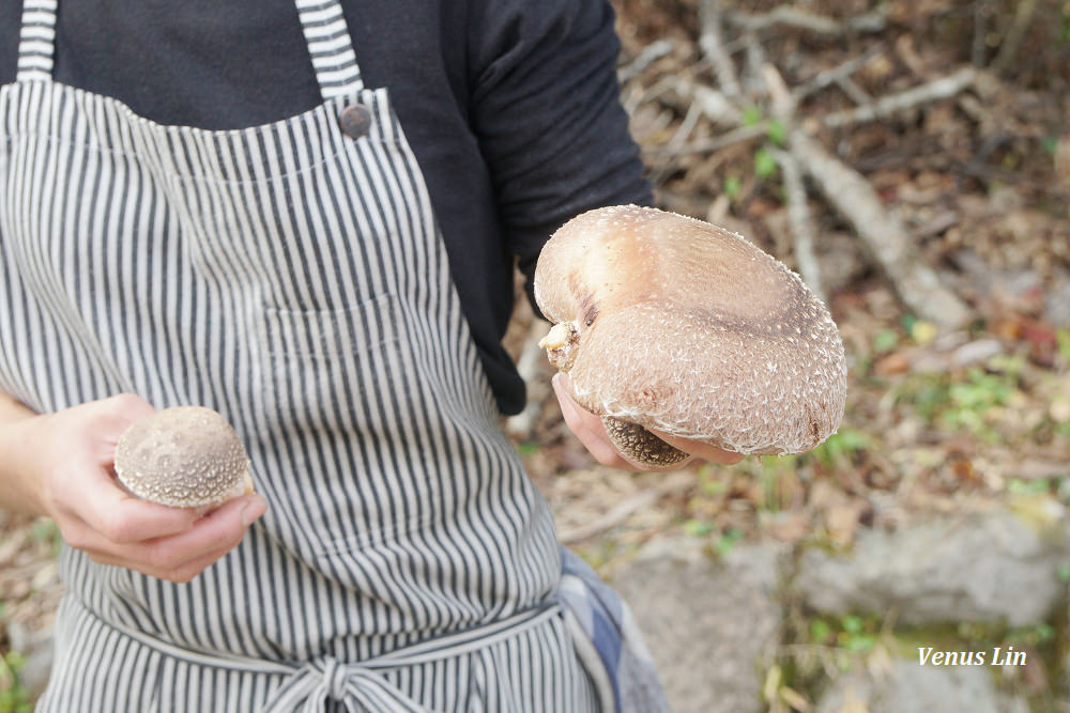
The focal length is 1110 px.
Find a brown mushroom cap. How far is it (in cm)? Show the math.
Location: (689, 331)
Edge pixels: (539, 257), (841, 408)
Size in the image = √((841 - 539)² + (408 - 257)²) = 338 px
Real size ≈ 17.3 cm
Depth = focal length × real size / size in the image = 1110 × 17.3 / 338 = 56.8 cm
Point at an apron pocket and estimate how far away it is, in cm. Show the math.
Location: (331, 368)
Edge pixels: (265, 409), (400, 323)
Size in the image = √((400 - 265)² + (409 - 323)²) = 160 px
Real size ≈ 9.9 cm
Depth = focal length × real size / size in the image = 1110 × 9.9 / 160 = 68.7 cm
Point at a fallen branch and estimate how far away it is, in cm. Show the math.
Location: (880, 232)
Edge pixels: (794, 132), (957, 326)
Size in the image = √((957 - 794)² + (326 - 132)²) = 253 px
Real size ≈ 38.2 cm
Depth = focal length × real size / size in the image = 1110 × 38.2 / 253 = 167.6 cm
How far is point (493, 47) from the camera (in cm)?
67.5
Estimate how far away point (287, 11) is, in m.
0.659
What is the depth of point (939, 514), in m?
1.297
